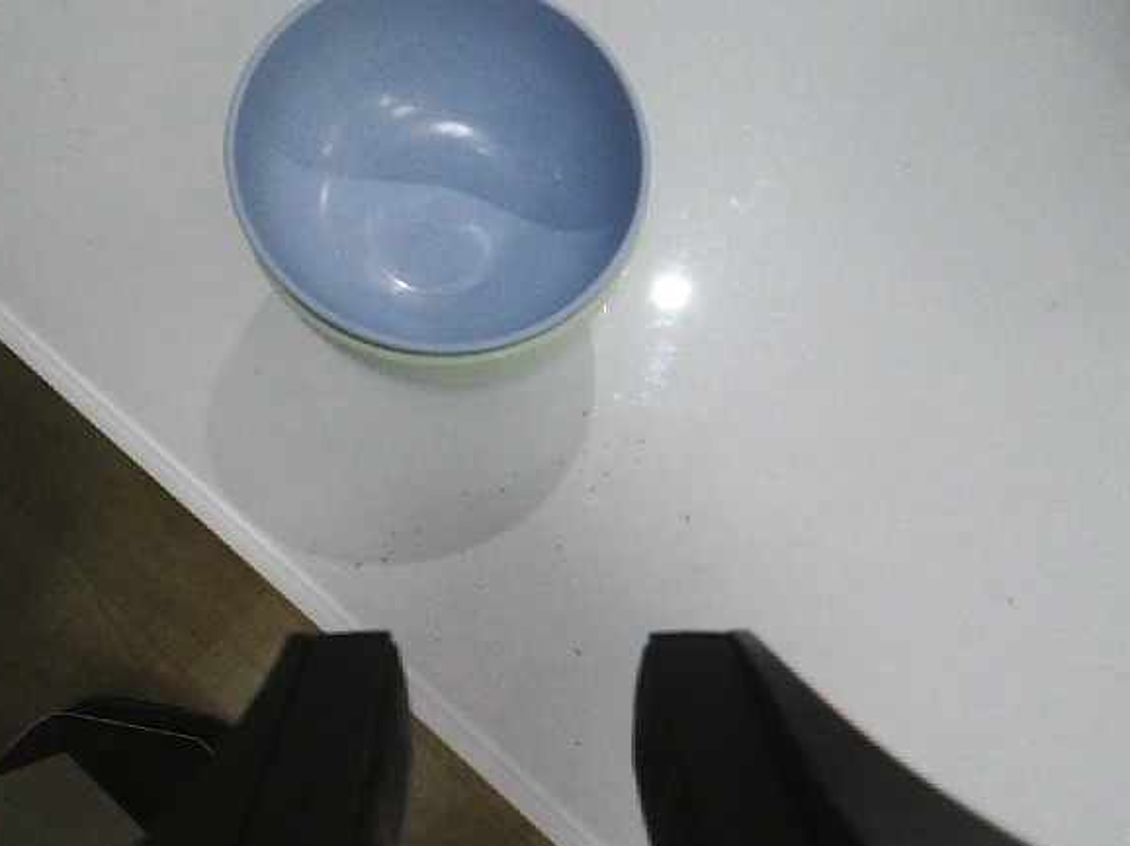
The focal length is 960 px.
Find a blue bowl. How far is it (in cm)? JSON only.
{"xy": [436, 155], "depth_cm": 36.4}
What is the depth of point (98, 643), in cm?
110.9
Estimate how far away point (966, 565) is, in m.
0.33
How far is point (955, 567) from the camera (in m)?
0.33
